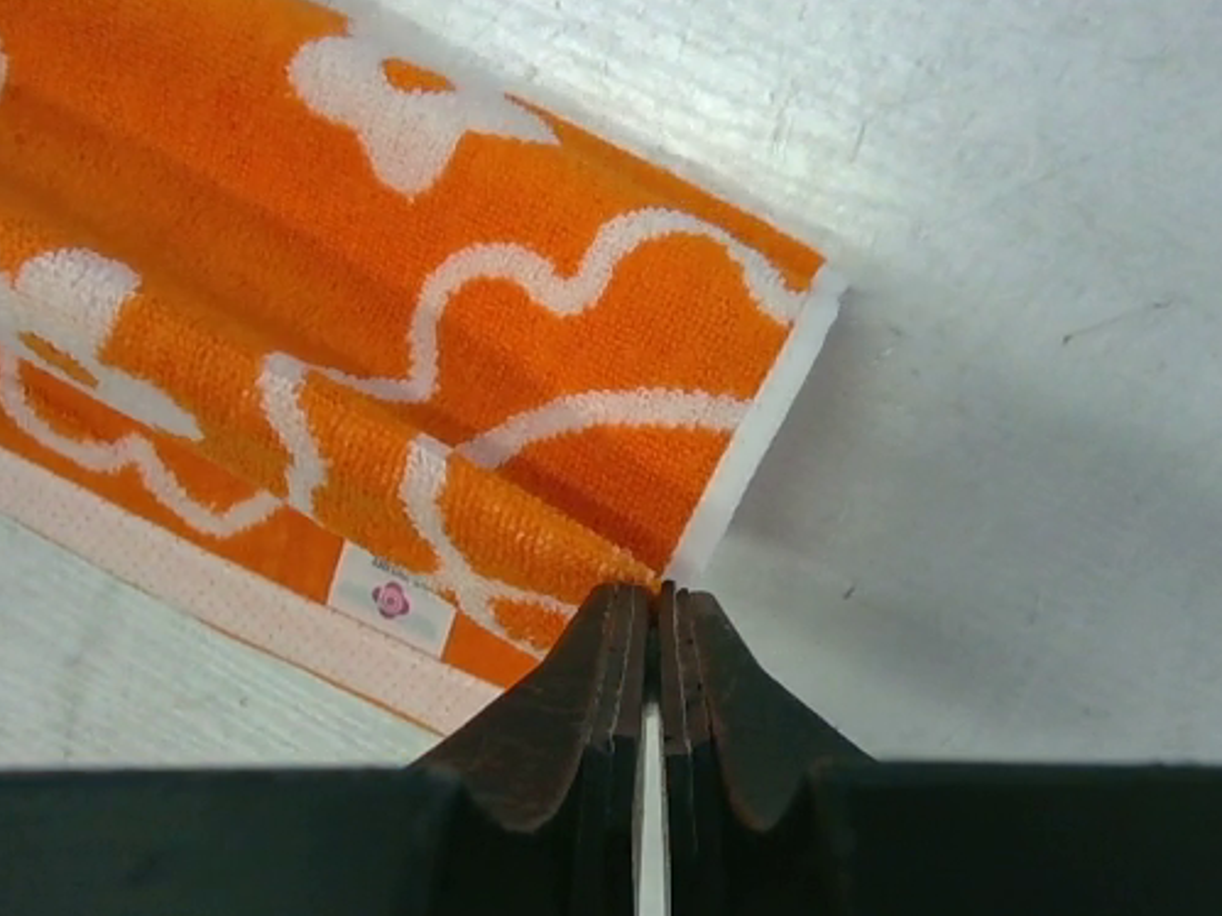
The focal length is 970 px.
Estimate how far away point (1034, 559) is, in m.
0.203
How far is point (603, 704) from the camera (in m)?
0.094
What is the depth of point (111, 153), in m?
0.194
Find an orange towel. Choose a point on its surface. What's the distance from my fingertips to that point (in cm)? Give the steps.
Where the fingertips would meet: pixel (637, 596), depth ≈ 14.9 cm
Orange towel: pixel (371, 258), depth ≈ 18.8 cm
Ahead = object depth - fingertip depth = 18.8 - 14.9 = 3.9 cm
Right of the fingertips ≈ -5.3 cm
Down from the fingertips ≈ -6.1 cm
Total distance = sqrt(ahead^2 + right^2 + down^2) = sqrt(3.9^2 + (-5.3)^2 + (-6.1)^2) = 9.0 cm
